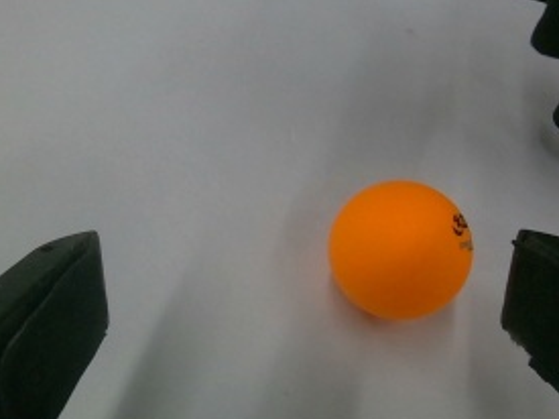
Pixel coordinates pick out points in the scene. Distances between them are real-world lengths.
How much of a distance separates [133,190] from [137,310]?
0.155 ft

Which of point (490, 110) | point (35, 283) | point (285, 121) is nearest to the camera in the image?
point (35, 283)

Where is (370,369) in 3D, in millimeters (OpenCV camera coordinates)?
(27, 47, 131)

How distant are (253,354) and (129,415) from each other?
0.122 ft

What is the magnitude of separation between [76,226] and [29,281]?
8.1cm

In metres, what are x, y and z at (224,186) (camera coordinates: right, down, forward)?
(-0.021, -0.009, 0.165)

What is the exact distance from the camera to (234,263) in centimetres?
14.5

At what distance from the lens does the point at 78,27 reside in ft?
0.70

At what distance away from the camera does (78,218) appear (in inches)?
5.76

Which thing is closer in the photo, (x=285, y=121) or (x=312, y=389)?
(x=312, y=389)

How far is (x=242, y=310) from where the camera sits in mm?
136

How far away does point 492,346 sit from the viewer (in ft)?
0.47

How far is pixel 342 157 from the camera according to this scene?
0.18 m

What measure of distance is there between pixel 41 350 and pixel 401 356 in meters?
0.10

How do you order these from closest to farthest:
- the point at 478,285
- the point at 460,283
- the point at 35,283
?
the point at 35,283
the point at 460,283
the point at 478,285

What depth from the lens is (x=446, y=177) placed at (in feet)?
0.61

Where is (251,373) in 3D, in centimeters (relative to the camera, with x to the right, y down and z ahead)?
(-0.8, 4.7, 12.4)

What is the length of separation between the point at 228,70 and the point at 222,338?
132 mm

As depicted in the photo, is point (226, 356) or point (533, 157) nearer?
point (226, 356)

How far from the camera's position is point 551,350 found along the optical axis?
72 mm

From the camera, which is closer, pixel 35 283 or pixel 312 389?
pixel 35 283

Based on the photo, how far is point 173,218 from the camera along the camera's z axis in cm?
15.3

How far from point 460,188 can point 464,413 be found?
91 mm
